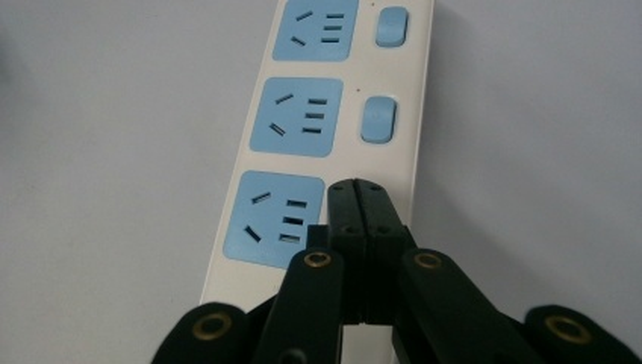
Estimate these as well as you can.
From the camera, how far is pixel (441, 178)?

Roughly 5.5 inches.

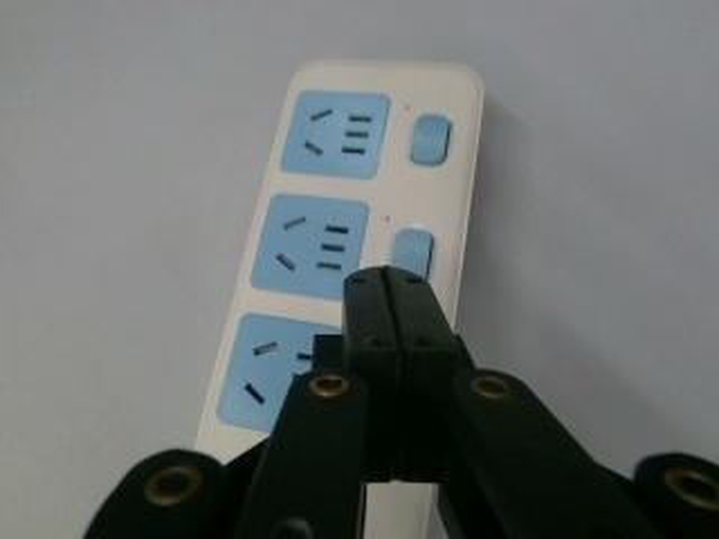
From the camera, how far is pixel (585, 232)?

Roughly 7.0 inches.

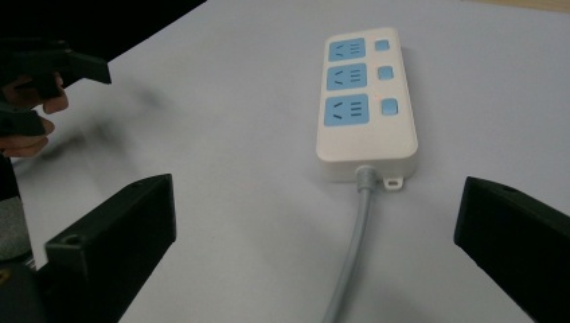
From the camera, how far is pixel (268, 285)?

Roughly 7.7 inches.

